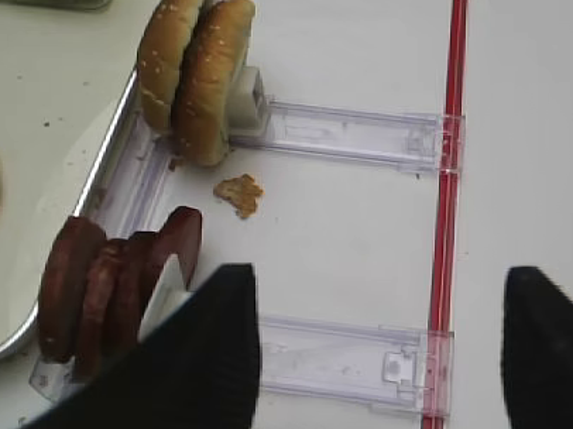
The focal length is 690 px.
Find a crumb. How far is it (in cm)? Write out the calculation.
Location: (242, 191)
Edges: (227, 181), (256, 206)
Size in the image = sqrt((256 - 227)**2 + (206 - 181)**2) = 38 px
Physical size ~ 2.2 cm
Distance from the camera = focal length * physical size / size in the image = 690 * 2.2 / 38 = 39.9 cm
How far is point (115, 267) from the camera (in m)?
0.292
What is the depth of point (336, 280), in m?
0.352
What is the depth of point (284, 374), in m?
0.324
